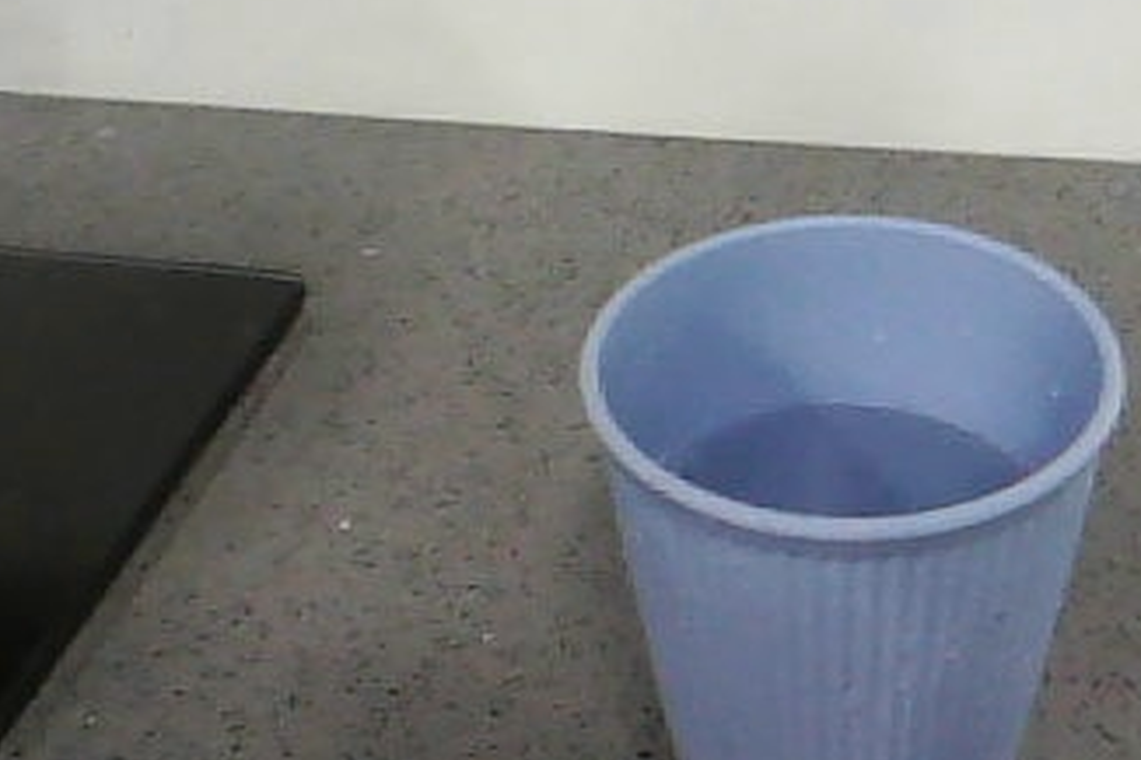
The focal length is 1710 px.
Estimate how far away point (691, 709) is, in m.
0.28
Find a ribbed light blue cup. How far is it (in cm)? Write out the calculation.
Position in the image: (852, 621)
Edges: (645, 620), (1086, 507)
Size in the image = √((1086 - 645)² + (620 - 507)²) = 455 px
Real size ≈ 7.0 cm
Distance from the camera = focal length · real size / size in the image = 1710 · 7.0 / 455 = 26.3 cm
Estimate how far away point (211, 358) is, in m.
0.45
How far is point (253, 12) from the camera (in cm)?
54.6
